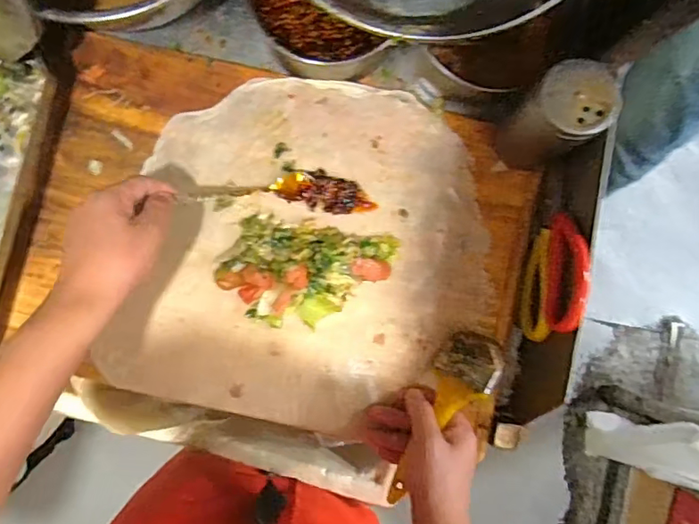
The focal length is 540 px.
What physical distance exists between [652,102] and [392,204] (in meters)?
0.499

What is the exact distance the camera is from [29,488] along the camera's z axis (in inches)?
49.47

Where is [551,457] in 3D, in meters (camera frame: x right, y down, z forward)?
(0.489, 0.479, 1.384)

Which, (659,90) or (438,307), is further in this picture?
(659,90)

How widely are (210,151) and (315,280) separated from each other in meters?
0.167

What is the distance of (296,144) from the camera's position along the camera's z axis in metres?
0.530

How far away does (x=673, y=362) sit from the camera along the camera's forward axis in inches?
54.61

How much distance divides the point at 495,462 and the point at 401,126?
116.7 cm

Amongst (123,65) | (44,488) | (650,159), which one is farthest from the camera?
(44,488)

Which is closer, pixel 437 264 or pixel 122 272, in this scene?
pixel 122 272

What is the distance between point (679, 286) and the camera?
4.432 feet

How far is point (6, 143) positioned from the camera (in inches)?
18.52

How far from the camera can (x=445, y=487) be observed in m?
0.455

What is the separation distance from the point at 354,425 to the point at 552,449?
1021mm

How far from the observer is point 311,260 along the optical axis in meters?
0.501

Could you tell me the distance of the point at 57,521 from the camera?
1272 mm

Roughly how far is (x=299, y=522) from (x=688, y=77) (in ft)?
2.427

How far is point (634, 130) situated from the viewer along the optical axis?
863mm

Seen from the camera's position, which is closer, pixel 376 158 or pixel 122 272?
pixel 122 272

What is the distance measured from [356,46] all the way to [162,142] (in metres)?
0.208

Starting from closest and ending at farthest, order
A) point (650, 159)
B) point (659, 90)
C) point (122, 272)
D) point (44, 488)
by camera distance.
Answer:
point (122, 272), point (659, 90), point (650, 159), point (44, 488)

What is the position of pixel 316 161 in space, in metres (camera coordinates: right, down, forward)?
(-0.033, -0.099, 0.532)

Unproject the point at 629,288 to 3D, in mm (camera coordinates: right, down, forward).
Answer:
(663, 62, 1365)
